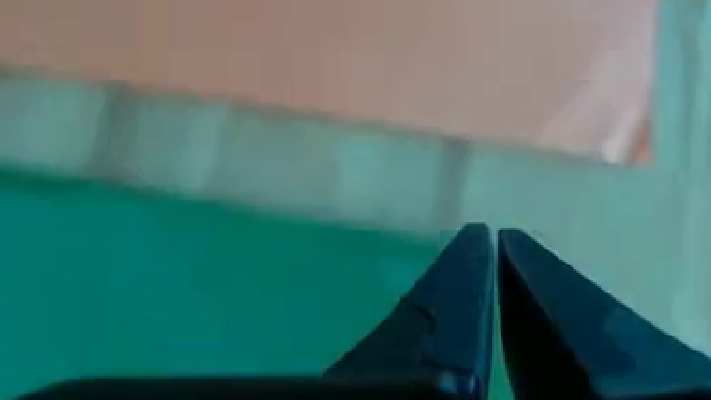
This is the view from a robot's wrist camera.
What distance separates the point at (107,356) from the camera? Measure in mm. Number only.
200
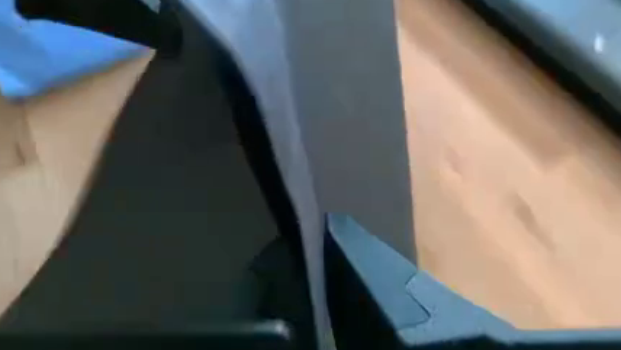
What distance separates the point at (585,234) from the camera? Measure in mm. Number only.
266
